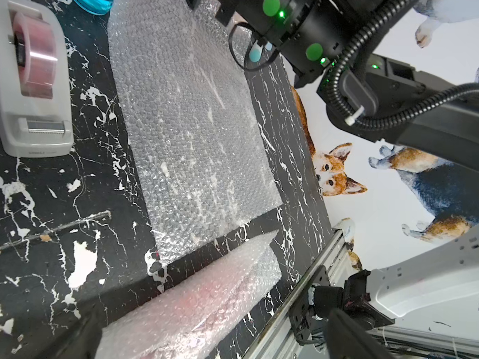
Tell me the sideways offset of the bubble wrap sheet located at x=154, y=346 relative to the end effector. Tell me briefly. I'd say 5 cm left.
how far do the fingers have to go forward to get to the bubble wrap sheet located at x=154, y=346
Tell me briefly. Something like 6 cm.
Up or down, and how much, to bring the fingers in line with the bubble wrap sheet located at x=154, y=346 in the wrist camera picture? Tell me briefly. Just 11 cm down.
